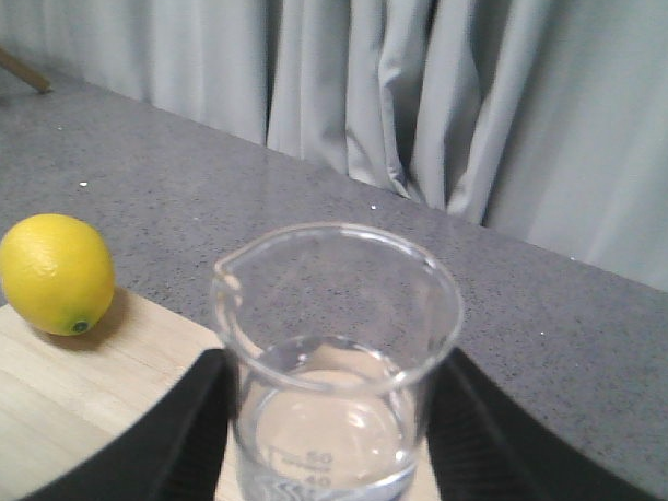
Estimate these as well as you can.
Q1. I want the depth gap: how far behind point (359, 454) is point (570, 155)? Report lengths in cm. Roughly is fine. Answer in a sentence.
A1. Point (570, 155) is farther from the camera than point (359, 454) by 44 cm.

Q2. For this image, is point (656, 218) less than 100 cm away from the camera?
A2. Yep

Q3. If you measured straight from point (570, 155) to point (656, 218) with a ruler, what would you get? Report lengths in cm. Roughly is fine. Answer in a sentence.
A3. The distance separating point (570, 155) and point (656, 218) is roughly 10 cm.

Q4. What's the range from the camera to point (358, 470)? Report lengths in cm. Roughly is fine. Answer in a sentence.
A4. In camera coordinates, point (358, 470) has a depth of 11 cm.

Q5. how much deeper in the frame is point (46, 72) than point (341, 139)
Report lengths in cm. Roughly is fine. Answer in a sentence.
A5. The extra depth of point (46, 72) over point (341, 139) is 14 cm.

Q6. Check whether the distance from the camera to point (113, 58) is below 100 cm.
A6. Yep

